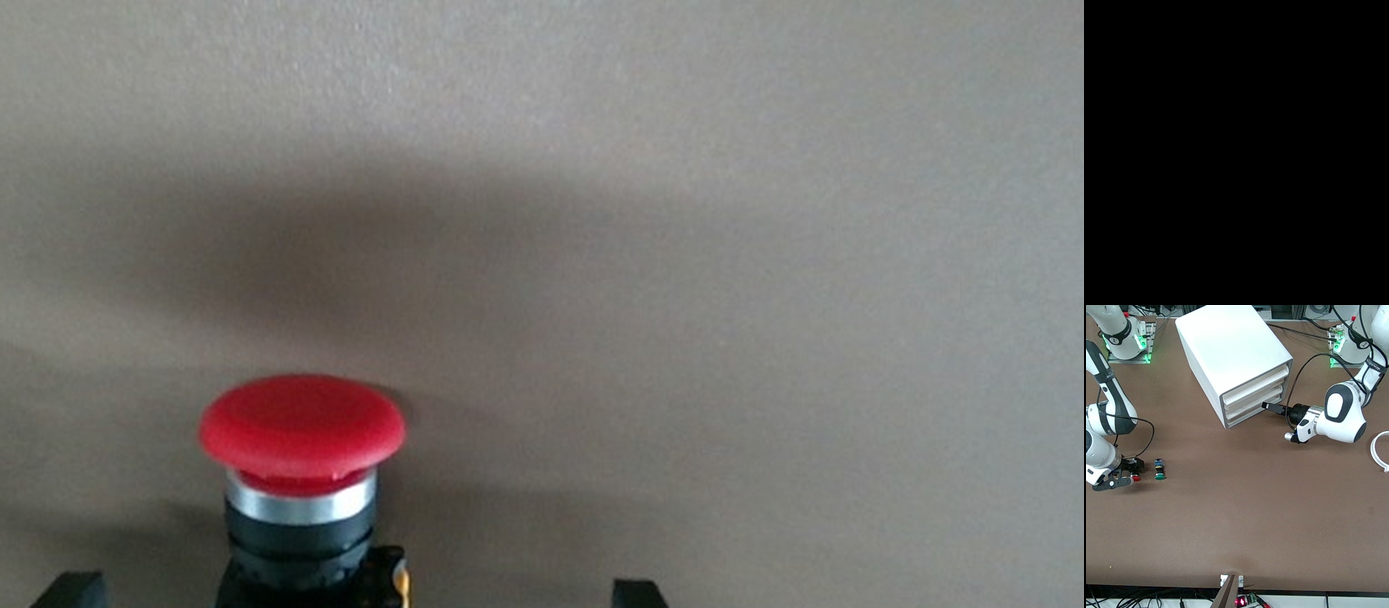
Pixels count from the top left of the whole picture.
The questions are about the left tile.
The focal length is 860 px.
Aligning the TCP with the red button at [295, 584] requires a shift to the left.
